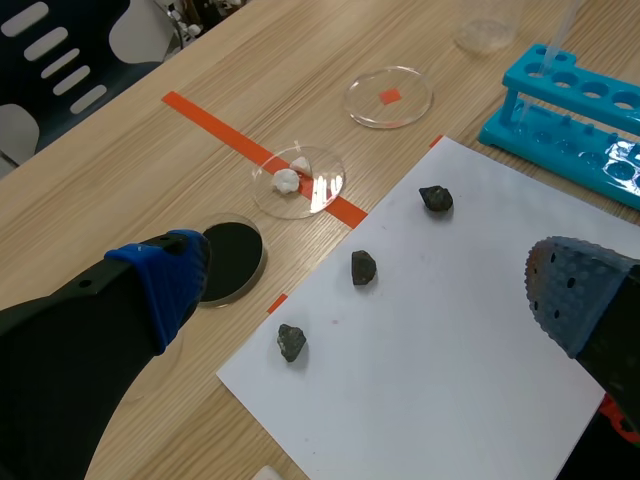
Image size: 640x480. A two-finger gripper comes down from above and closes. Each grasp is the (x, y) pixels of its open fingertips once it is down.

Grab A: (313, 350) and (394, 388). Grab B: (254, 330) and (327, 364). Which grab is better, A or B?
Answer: B

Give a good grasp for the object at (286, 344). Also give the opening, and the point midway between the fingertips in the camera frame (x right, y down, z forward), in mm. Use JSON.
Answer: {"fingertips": [[269, 362], [315, 325]], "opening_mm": 43, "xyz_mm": [-23, 72, 292]}

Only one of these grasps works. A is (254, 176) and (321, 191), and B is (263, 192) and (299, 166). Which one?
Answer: A

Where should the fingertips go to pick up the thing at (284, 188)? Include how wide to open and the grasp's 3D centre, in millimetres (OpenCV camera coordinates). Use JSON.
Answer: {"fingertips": [[273, 171], [301, 202]], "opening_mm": 51, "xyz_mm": [-34, -57, 370]}

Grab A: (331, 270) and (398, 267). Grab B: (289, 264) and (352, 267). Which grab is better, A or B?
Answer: A

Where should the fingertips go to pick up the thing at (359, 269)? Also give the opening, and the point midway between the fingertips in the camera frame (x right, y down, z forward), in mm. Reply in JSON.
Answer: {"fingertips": [[339, 270], [390, 268]], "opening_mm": 40, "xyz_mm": [33, 18, 314]}

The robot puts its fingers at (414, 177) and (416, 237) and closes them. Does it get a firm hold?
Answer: No

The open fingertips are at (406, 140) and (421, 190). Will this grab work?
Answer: No

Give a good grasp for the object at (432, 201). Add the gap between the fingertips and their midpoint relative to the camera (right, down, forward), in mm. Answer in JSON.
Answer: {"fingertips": [[432, 183], [439, 222]], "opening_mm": 42, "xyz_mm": [95, -38, 335]}

